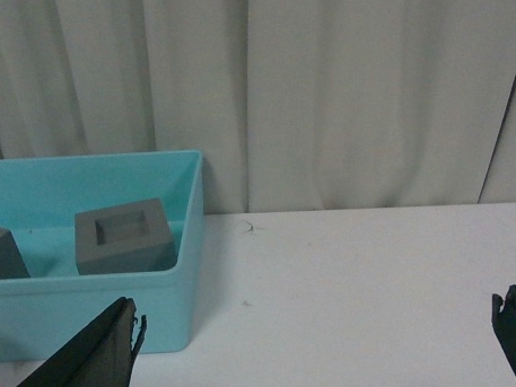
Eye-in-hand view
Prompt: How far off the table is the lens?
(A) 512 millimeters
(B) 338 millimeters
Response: B

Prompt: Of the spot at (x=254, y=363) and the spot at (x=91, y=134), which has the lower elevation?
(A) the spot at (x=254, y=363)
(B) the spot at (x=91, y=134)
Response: A

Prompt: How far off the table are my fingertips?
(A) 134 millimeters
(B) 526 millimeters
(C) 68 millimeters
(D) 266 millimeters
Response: D

